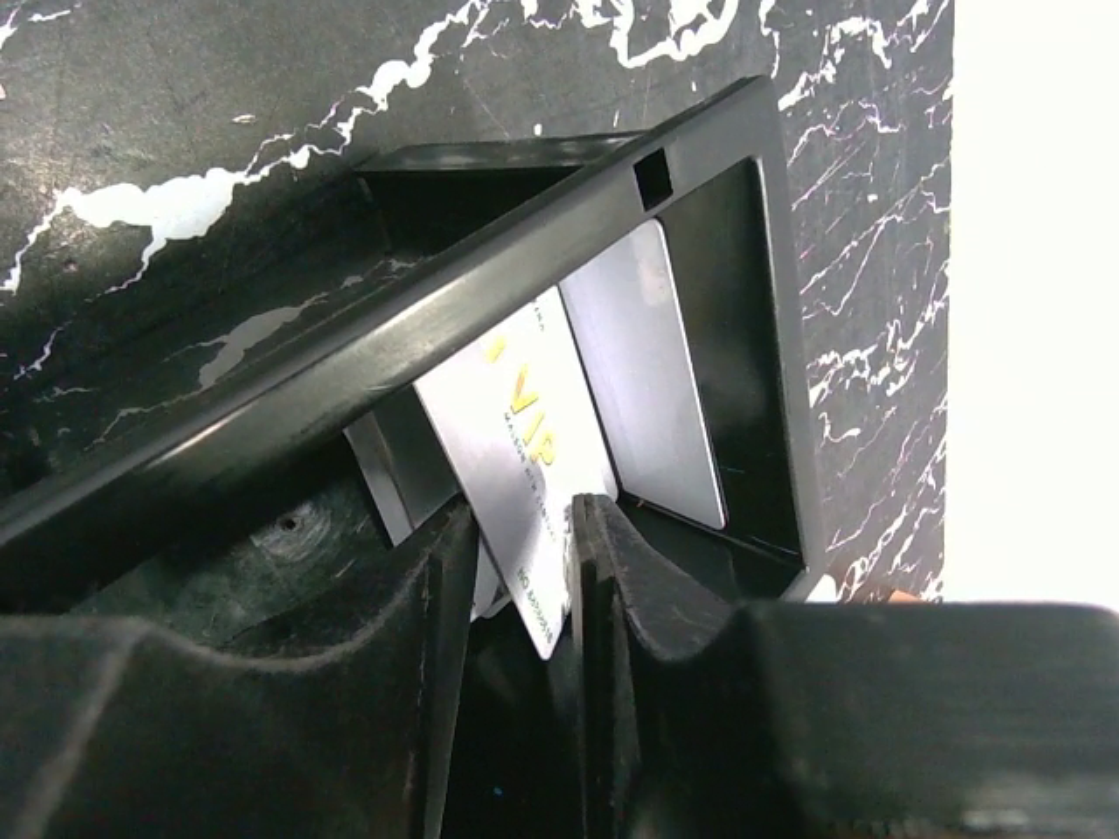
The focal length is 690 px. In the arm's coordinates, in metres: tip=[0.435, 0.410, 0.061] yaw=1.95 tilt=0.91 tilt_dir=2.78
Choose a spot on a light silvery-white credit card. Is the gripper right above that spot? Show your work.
Light silvery-white credit card: at (507, 402)
Spot straight below the gripper: (522, 503)
Offset right in the image ≈ -0.002 m
Offset up in the image ≈ 0.022 m
Image right, in the arm's axes = (cos(yaw), sin(yaw)) = (cos(1.95), sin(1.95)) = (-0.370, 0.929)
Image up, in the arm's axes = (-sin(yaw), cos(yaw)) = (-0.929, -0.370)
Move = offset right * image right + offset up * image up = -0.002 * (-0.370, 0.929) + 0.022 * (-0.929, -0.370) = (-0.020, -0.010) m
Target = tip + move = (0.435, 0.410) + (-0.020, -0.010) = (0.415, 0.400) m
Length of the move = sqrt((-0.020)^2 + (-0.010)^2) = 0.022 m
Lined up (within 0.02 m)? 0.022 >= 0.02, so no
